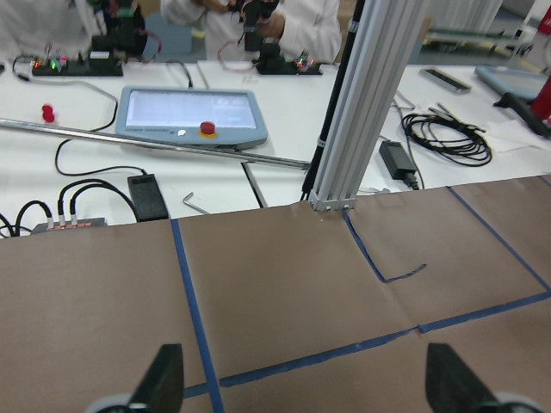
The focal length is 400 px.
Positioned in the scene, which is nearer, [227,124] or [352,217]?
[352,217]

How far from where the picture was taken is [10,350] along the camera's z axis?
0.382m

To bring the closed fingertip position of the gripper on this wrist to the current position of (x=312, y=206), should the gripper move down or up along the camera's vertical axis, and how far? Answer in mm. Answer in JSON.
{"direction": "up", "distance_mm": 61}

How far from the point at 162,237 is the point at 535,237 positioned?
58.3 cm

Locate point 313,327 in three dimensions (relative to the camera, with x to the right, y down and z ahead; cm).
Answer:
(4.1, 13.7, 45.7)

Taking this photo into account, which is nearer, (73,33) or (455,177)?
(455,177)

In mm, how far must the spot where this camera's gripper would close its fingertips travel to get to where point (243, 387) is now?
268

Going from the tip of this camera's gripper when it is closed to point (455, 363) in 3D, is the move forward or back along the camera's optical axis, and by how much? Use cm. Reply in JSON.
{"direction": "back", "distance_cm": 3.3}

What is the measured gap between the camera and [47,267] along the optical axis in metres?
0.456

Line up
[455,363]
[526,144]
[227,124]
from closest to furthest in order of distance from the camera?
[455,363] < [227,124] < [526,144]

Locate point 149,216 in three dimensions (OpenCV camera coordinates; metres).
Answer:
(-0.193, 0.012, 0.599)

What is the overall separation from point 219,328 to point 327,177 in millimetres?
244

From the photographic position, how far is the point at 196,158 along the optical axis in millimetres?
761

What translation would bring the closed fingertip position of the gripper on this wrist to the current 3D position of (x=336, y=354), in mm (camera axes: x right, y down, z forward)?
(52, 103, 278)

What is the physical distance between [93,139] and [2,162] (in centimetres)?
15.3

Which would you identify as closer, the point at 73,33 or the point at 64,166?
the point at 64,166

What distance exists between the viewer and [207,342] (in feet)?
1.389

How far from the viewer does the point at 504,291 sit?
0.550 metres

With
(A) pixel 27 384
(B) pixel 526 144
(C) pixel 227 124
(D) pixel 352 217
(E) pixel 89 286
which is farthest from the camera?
(B) pixel 526 144

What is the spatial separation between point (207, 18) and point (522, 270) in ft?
3.580

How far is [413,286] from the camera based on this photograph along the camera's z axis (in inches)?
20.79

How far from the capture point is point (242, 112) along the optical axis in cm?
86.8

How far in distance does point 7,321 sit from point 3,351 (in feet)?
0.110

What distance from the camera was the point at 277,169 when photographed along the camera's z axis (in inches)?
30.89

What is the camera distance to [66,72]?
0.916m

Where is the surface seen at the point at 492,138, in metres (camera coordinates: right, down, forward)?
(0.562, -0.182, 1.046)

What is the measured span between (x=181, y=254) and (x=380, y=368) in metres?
0.268
